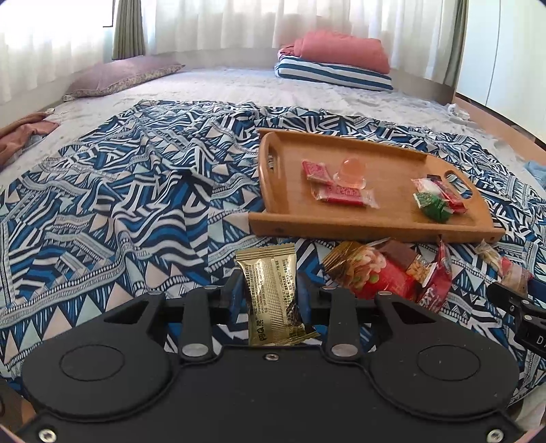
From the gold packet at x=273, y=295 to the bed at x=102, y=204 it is 26.8 cm.
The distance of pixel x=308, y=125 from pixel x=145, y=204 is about 40.0 cm.
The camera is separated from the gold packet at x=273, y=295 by 13.9 cm.
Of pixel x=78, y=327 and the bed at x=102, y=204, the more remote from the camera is the bed at x=102, y=204.
